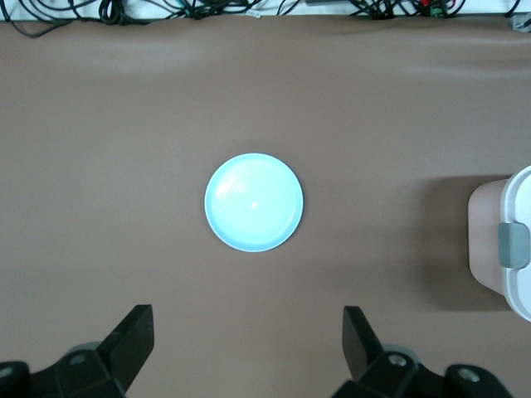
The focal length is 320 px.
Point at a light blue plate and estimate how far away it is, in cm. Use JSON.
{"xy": [253, 196], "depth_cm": 61.8}
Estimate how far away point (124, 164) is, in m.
0.634
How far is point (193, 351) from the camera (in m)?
0.627
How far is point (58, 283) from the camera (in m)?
0.637
